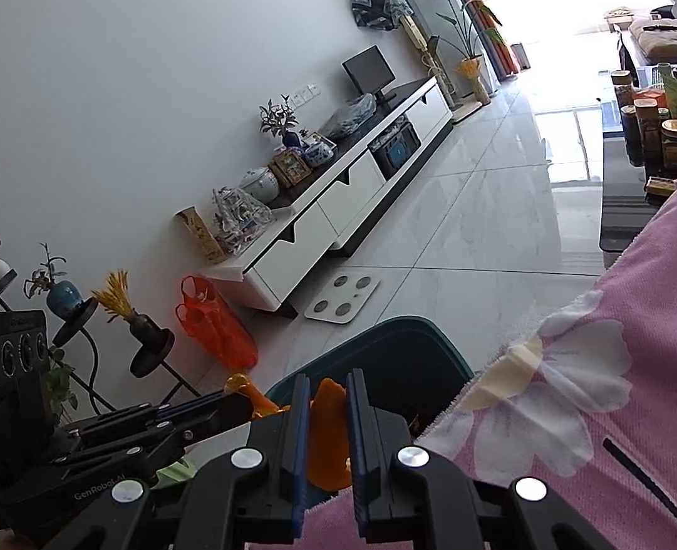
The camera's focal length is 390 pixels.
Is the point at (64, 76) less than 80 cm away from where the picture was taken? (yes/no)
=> no
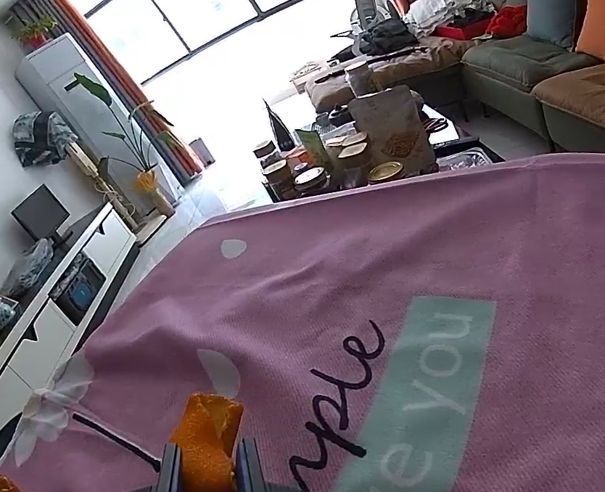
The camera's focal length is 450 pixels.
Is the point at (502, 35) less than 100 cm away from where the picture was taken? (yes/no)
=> no
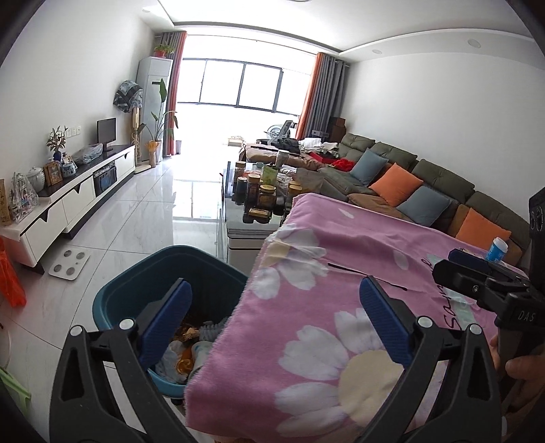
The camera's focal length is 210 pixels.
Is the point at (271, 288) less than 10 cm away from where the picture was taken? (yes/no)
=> no
